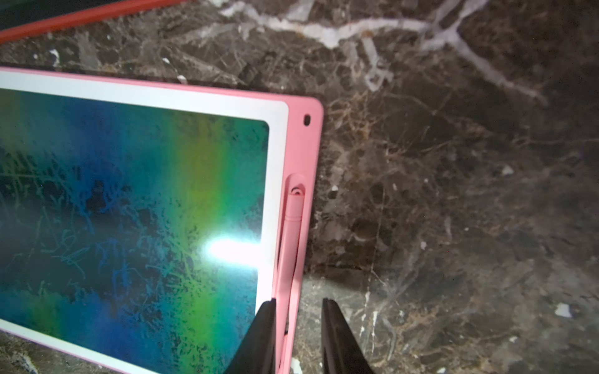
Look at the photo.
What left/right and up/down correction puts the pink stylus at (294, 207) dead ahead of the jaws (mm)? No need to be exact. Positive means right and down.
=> [-2, -34]
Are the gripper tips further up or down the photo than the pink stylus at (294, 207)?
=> down
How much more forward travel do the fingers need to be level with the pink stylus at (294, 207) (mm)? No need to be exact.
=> 27
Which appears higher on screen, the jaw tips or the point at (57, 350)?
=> the jaw tips
